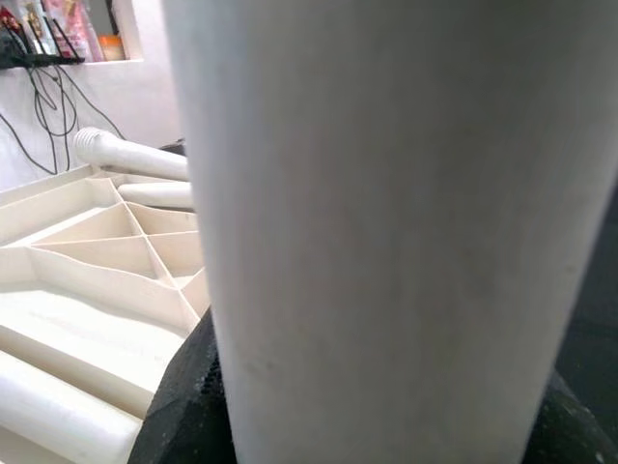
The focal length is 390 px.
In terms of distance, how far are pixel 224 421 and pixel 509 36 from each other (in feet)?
0.210

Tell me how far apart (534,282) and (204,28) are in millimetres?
52

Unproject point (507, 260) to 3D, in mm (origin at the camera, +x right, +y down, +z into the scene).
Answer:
(25, 4, 49)

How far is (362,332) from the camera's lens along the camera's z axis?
0.173 feet

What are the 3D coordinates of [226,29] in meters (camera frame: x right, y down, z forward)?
(-0.009, -0.023, 0.044)

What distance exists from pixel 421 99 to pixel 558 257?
0.029 metres

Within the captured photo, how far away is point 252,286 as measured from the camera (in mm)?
55

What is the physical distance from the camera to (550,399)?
0.063m

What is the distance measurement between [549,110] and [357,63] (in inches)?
0.87

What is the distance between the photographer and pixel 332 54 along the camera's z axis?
4.2 centimetres

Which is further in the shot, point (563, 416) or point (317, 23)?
point (563, 416)

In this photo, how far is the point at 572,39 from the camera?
41mm

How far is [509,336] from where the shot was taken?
2.10 inches

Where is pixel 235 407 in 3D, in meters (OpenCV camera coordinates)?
(-0.012, 0.028, 0.061)

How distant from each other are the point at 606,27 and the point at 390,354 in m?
0.046

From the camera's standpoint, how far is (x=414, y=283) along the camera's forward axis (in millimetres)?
49

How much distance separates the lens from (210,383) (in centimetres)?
6.2

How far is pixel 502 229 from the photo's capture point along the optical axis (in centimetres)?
4.7
